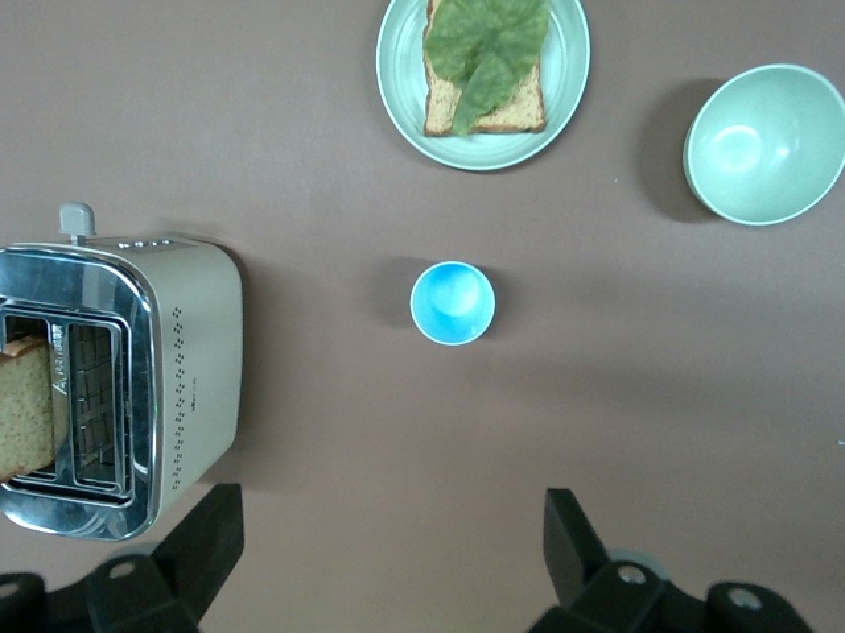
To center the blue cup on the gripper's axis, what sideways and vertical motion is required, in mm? 38 millimeters to the right, then 49 millimeters up
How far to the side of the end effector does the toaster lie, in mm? 203 millimeters to the left
